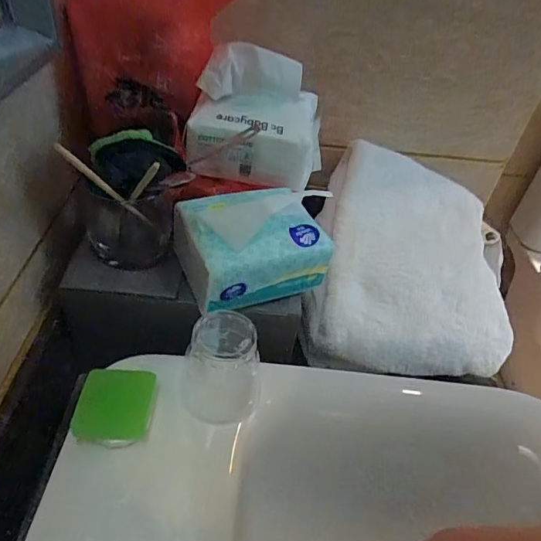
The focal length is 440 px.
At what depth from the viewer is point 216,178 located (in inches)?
17.97

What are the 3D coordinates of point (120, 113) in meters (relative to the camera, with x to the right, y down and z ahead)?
(-0.140, -0.146, 0.406)

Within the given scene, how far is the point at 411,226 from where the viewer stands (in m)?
0.528

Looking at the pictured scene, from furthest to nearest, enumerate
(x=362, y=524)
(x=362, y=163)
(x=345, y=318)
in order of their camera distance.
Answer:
(x=362, y=163), (x=345, y=318), (x=362, y=524)

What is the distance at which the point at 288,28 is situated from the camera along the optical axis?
472 mm

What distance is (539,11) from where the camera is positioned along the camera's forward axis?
0.481 meters

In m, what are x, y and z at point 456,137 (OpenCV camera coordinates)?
(0.245, -0.176, 0.576)

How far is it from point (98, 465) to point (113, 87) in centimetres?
31.8

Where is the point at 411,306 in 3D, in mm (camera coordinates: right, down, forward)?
(152, 39, 471)

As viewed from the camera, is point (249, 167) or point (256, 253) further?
point (249, 167)

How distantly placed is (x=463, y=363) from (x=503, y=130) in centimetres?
31.2

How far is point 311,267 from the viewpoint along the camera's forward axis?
399mm

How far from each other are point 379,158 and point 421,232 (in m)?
0.107

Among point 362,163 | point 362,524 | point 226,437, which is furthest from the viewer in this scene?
point 362,163

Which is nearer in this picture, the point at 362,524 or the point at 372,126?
the point at 362,524

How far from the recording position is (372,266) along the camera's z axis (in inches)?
19.02

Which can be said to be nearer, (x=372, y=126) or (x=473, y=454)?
(x=473, y=454)

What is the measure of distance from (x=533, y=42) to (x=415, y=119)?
145 millimetres

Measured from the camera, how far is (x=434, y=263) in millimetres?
501

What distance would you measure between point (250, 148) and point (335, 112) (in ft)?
0.682

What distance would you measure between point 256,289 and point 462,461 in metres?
0.249

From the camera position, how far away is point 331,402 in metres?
0.408

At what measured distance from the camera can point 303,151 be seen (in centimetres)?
42.7
